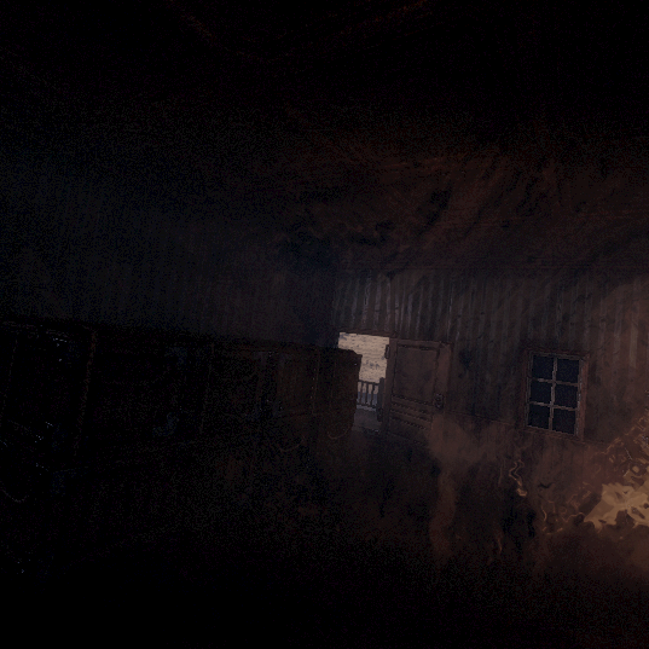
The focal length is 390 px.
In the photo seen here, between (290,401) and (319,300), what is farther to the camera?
(319,300)

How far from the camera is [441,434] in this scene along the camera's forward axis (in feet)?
23.3

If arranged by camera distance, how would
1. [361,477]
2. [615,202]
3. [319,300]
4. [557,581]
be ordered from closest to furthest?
1. [557,581]
2. [615,202]
3. [361,477]
4. [319,300]

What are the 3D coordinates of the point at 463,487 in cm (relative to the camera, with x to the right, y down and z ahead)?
(211, 246, 581)

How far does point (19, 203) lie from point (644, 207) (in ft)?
23.3

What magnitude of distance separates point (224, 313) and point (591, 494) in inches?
267

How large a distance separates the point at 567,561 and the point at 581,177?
3.97 metres

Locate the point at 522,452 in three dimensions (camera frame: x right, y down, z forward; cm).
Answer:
(358, 231, 684)

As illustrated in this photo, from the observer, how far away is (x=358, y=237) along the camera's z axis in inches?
285

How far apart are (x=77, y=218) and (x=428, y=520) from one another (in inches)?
220

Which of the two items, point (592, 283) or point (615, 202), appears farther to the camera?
point (592, 283)

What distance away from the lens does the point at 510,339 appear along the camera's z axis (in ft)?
23.5

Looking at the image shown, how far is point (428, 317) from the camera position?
8142 millimetres

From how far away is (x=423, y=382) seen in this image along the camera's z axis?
7591mm

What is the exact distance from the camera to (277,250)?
7.83 metres

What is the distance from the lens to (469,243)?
6.64 m

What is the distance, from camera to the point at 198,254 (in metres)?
6.35

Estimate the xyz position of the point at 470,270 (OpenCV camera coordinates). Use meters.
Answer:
(3.01, -1.12, 7.73)

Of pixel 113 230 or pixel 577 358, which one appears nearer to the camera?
pixel 113 230

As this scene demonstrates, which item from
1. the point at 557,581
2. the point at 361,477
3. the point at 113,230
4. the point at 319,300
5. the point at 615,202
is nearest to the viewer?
the point at 557,581

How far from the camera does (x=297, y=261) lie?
8.38m

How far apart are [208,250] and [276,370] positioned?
286 cm

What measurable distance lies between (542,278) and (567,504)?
3802 millimetres
